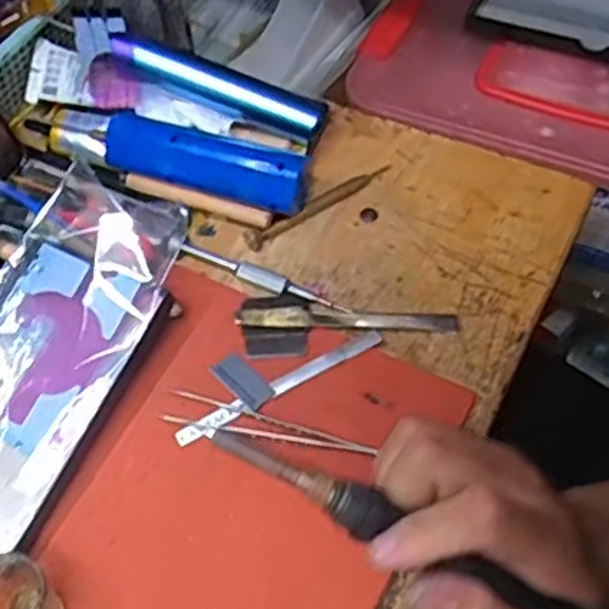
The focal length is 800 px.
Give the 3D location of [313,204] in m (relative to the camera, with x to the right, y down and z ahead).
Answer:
(0.005, -0.064, 0.519)

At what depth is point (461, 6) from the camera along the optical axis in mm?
626

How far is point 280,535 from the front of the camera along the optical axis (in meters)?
0.402

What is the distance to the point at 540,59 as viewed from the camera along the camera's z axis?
0.602 meters

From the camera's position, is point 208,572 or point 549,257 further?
point 549,257

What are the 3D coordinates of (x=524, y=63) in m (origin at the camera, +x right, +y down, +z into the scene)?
(0.156, -0.174, 0.602)

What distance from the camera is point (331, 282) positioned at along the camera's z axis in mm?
489

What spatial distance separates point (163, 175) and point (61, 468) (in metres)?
0.191

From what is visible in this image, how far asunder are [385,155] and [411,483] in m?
0.269

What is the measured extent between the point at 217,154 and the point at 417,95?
187mm

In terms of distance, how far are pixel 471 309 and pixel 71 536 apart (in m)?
0.254

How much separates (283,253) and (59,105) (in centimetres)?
20.0

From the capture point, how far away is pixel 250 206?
0.488 m

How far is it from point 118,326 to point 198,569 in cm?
13.6

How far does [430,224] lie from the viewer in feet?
1.662

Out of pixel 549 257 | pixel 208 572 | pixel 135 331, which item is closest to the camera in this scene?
pixel 208 572

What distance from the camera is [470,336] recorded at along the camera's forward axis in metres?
0.461

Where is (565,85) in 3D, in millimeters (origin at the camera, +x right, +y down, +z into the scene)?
(181, -155, 593)

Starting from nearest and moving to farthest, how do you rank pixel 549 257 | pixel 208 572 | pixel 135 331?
pixel 208 572
pixel 135 331
pixel 549 257

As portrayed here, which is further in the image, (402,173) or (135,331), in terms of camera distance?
(402,173)

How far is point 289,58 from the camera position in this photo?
682mm

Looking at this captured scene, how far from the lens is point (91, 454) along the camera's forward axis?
0.429 m

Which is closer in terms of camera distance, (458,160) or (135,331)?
(135,331)
